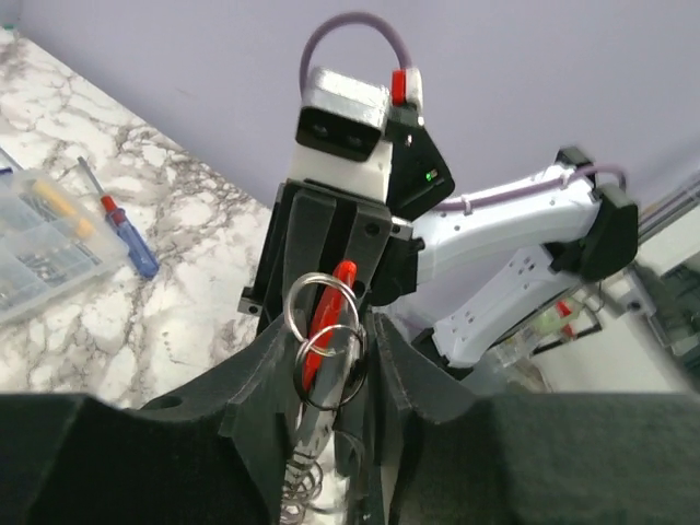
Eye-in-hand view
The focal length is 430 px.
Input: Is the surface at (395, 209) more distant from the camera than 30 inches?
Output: nope
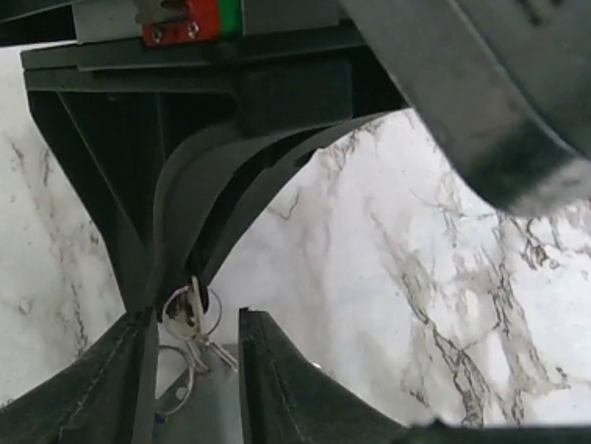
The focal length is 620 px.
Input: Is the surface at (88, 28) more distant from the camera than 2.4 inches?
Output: yep
